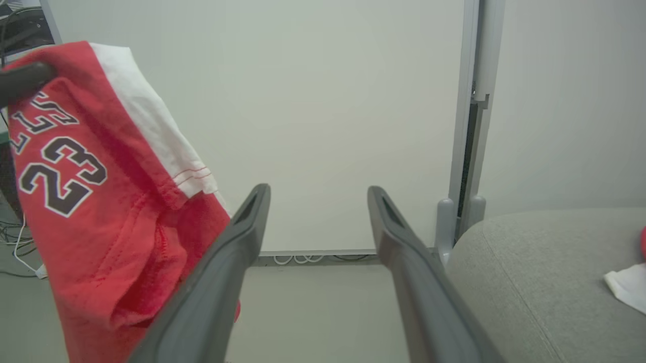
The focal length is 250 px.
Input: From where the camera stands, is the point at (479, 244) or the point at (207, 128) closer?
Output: The point at (479, 244).
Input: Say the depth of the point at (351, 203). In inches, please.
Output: About 26.9in.
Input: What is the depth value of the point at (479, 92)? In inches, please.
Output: About 21.4in.
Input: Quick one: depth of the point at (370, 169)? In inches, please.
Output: About 25.1in.
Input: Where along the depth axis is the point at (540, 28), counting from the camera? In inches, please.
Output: About 18.8in.
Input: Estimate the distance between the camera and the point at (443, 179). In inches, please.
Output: About 24.8in.
